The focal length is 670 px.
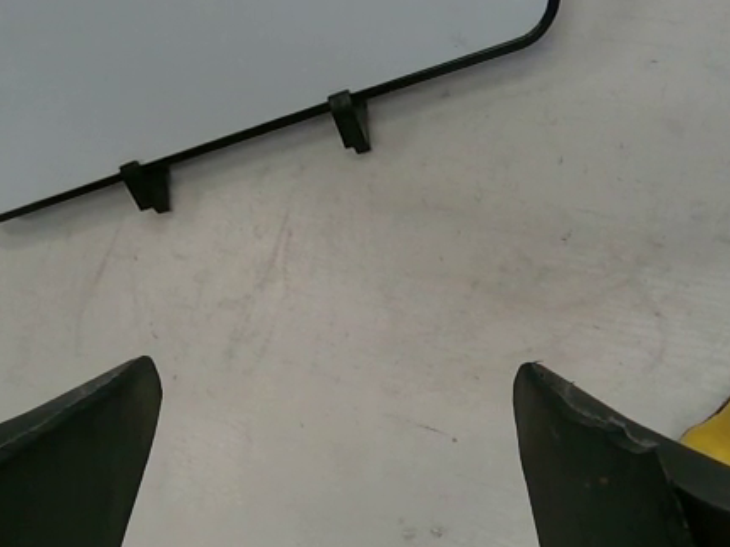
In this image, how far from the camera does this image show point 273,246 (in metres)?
0.416

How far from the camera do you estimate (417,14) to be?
354mm

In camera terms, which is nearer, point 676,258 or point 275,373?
point 676,258

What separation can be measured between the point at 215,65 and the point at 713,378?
12.38 inches

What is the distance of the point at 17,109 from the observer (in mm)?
433

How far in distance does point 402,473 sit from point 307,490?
0.191 feet

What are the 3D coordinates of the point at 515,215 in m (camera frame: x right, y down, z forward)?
(0.082, -0.031, 0.364)

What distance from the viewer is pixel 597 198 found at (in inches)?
13.76

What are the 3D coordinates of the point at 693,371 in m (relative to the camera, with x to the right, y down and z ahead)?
(0.158, 0.047, 0.316)

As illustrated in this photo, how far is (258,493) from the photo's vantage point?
1.265ft

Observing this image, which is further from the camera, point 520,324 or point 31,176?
point 31,176

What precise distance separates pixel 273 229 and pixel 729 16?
0.276m

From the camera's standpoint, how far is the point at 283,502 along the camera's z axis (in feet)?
1.242

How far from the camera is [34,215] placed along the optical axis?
49.8 cm

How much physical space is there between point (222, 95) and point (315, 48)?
65 mm

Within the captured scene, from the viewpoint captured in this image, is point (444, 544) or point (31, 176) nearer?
point (444, 544)

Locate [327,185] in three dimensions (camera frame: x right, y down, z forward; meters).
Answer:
(-0.023, -0.054, 0.410)

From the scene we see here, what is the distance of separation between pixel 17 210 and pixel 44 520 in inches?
16.79

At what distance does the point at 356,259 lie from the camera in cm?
39.3

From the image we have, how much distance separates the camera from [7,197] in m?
0.463

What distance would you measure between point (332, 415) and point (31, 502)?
291 millimetres
